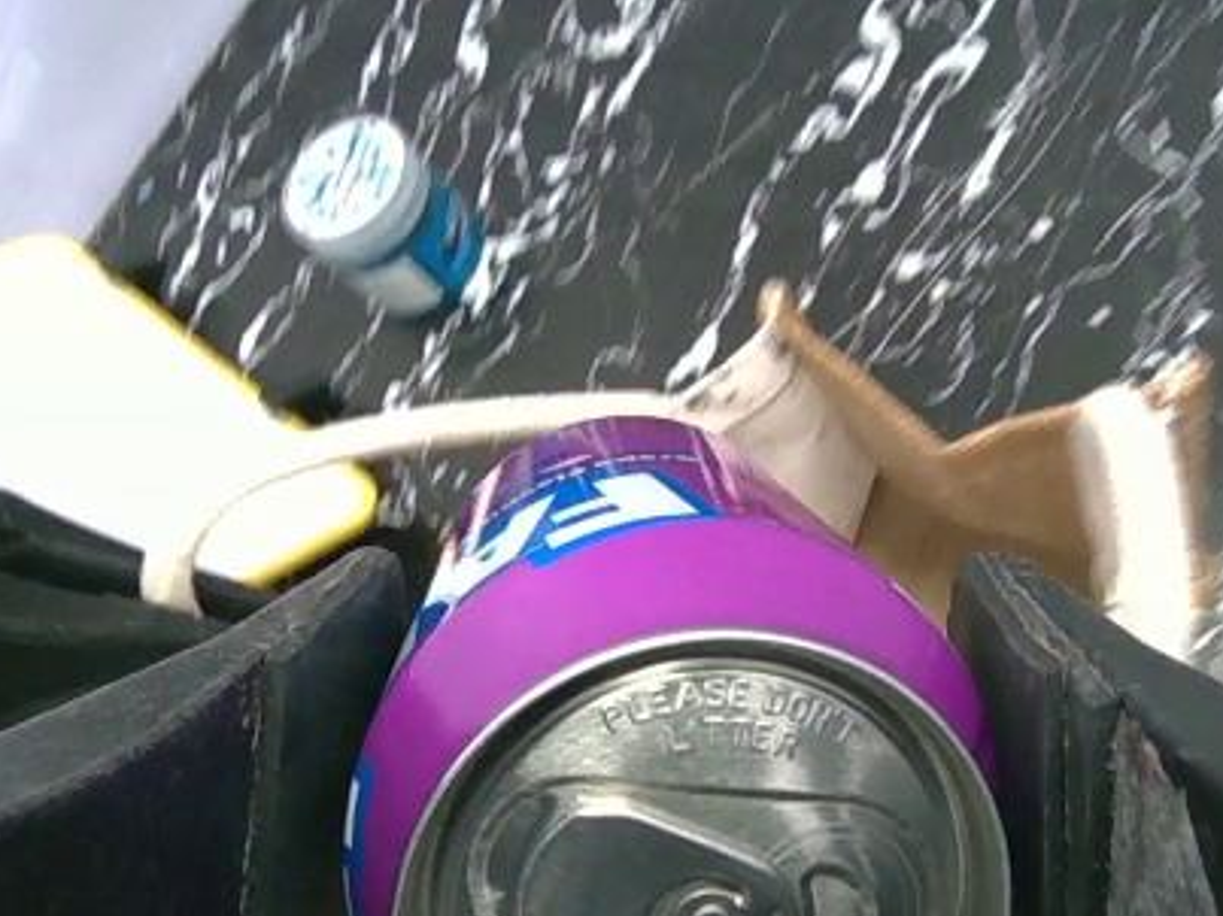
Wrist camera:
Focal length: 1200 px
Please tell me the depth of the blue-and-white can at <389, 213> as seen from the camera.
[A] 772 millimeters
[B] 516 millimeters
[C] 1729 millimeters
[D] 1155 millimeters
B
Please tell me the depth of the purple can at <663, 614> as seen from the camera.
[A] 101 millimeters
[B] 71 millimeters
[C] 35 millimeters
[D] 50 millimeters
A
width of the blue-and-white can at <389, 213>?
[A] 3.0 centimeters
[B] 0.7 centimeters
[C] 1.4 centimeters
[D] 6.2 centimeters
D
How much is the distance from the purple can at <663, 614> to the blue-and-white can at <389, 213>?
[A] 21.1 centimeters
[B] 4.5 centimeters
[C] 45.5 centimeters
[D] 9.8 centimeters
C
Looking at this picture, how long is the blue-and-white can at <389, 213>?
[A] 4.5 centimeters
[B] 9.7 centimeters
B
